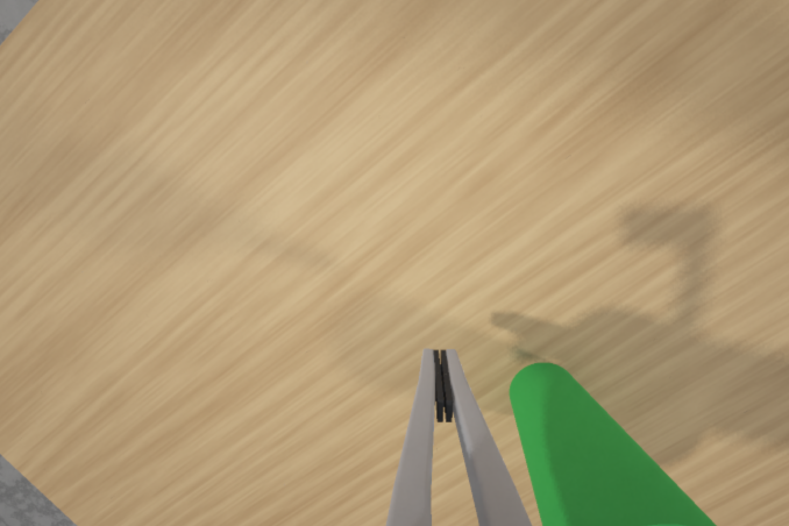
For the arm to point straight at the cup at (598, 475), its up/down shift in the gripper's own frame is 1.5 inches down.
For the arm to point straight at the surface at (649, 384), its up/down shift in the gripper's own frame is 2.5 inches down.
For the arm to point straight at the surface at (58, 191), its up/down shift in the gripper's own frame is 2.8 inches up.
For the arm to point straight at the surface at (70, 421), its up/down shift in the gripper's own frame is 4.5 inches down.
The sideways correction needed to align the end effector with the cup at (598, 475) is 2.6 inches to the right.
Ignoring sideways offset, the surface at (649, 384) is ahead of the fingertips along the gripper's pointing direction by 2.6 inches.
